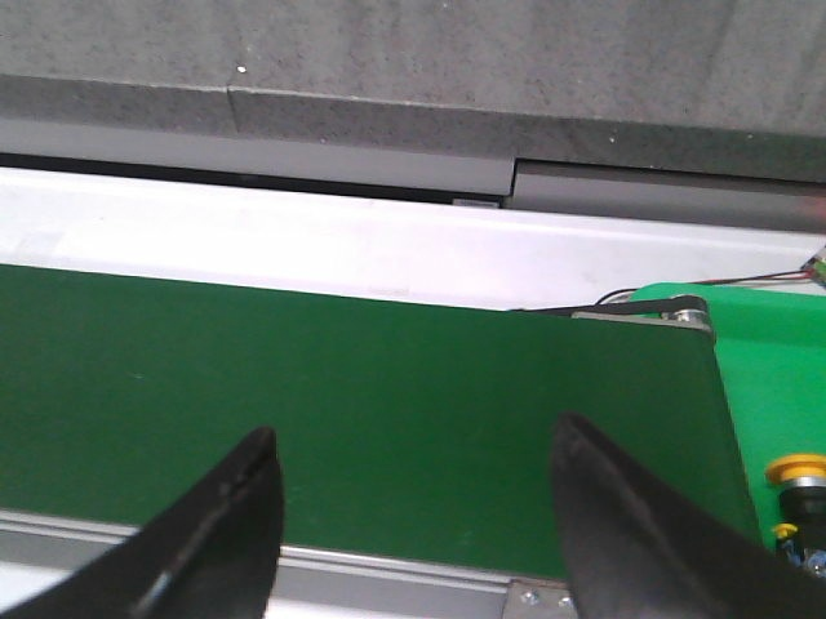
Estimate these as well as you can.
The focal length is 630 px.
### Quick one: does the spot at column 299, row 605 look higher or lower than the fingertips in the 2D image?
In the 2D image, the spot at column 299, row 605 appears lower than the fingertips.

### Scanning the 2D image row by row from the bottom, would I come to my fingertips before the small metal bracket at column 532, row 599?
No.

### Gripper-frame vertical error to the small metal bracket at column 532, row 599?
The gripper should go 143 mm down.

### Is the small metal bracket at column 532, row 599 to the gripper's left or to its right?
It's right for the small metal bracket at column 532, row 599.

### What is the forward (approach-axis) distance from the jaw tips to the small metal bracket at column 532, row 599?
The small metal bracket at column 532, row 599: 107 mm.

